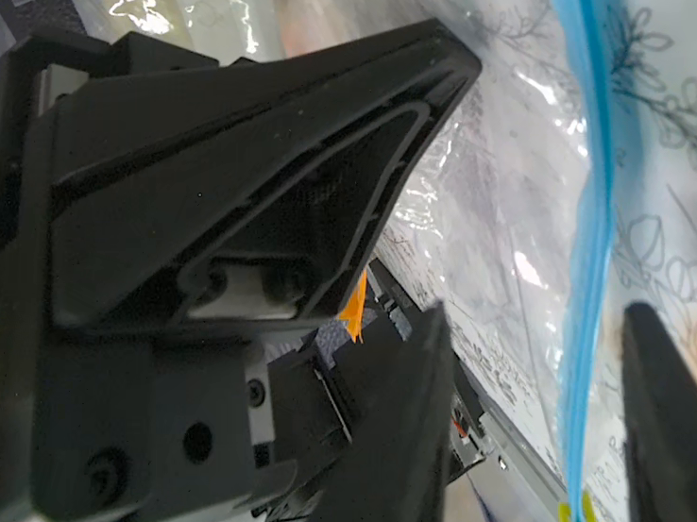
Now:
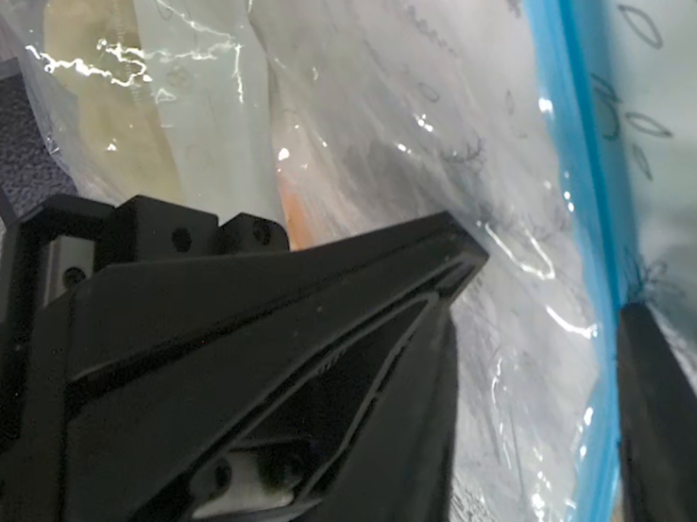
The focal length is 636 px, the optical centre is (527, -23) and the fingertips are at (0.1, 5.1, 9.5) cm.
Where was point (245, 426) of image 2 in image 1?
[230, 225]
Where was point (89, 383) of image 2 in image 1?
[73, 185]
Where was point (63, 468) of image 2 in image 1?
[49, 261]
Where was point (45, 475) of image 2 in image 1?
[32, 267]
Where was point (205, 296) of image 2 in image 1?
[184, 104]
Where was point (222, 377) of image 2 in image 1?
[202, 167]
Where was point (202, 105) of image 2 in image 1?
out of view
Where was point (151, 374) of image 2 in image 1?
[133, 175]
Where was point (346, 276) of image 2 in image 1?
[328, 80]
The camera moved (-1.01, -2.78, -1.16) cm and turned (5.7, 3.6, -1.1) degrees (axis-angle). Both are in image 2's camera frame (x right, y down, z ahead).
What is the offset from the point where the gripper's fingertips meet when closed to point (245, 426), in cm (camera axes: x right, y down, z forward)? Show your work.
Same point in image 1: (230, 225)
Lens distortion: small, but non-square pixels can throw off triangulation
Estimated depth: about 12.0 cm
Right of the camera: about -5.4 cm
Down from the camera: about 7.9 cm
Offset = (right, down, depth) - fingertips = (-5.4, 7.9, 12.0) - (0.1, 5.1, 9.5) = (-5.5, 2.8, 2.5) cm
Between the fingers? no
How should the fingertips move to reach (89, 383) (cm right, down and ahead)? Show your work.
Same point in image 1: (73, 185)
Lens distortion: small, but non-square pixels can throw off triangulation
Estimated depth: about 11.9 cm
Right of the camera: about -8.2 cm
Down from the camera: about 7.1 cm
Offset = (right, down, depth) - fingertips = (-8.2, 7.1, 11.9) - (0.1, 5.1, 9.5) = (-8.3, 2.0, 2.4) cm
Between the fingers? no
